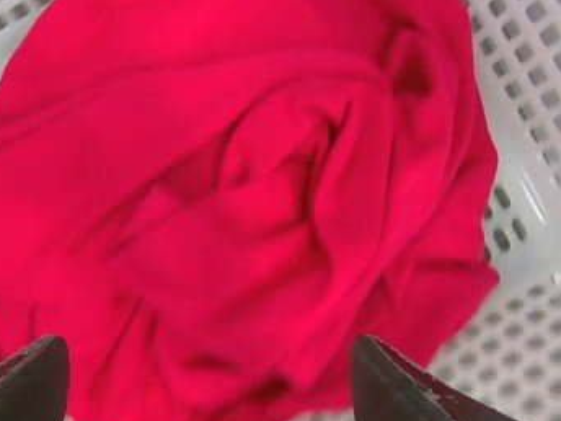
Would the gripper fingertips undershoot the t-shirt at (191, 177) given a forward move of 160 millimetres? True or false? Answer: False
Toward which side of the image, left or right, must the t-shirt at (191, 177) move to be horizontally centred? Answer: right
